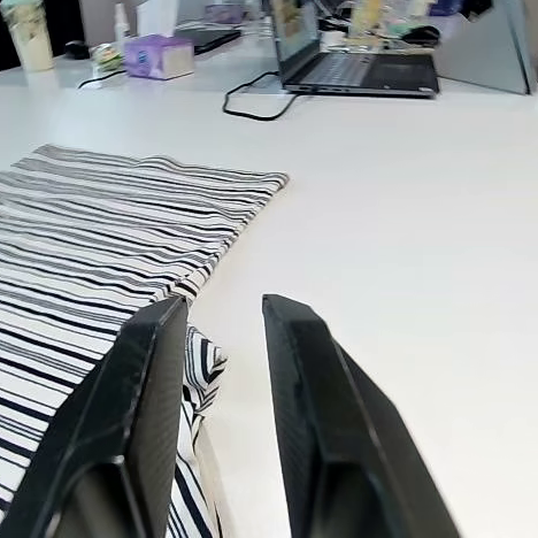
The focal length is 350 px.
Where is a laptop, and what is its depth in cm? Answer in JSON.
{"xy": [308, 71], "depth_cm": 67.8}
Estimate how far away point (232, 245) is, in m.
0.28
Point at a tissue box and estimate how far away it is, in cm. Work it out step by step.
Location: (160, 58)
Edge pixels: (124, 56), (193, 56)
Apparent span = 193 − 124 = 69 px
Actual span ≈ 14.5 cm
Depth = focal length × actual span / apparent span = 350 × 14.5 / 69 = 73.6 cm
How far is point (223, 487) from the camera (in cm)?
15.0
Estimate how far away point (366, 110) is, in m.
0.52
